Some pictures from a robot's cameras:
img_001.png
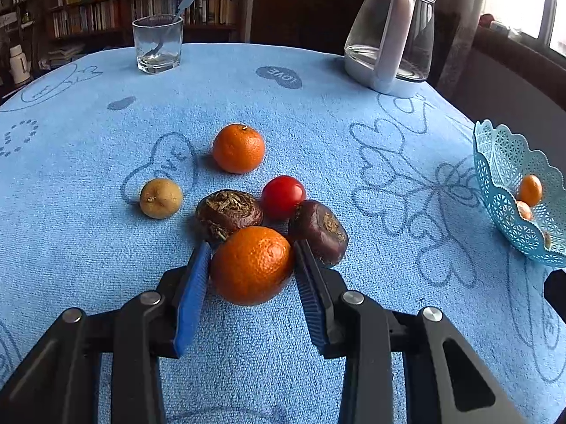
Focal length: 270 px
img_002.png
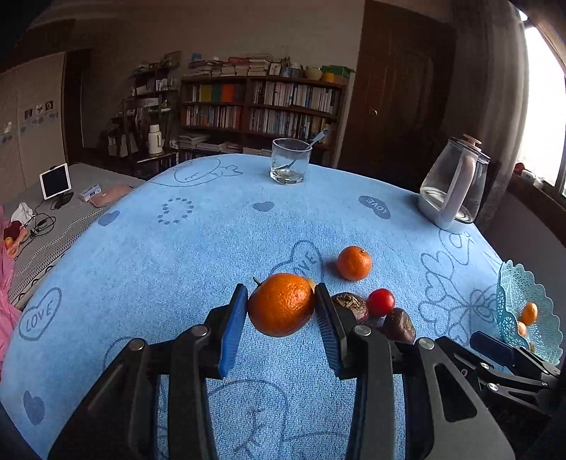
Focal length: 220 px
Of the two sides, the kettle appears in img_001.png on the right.
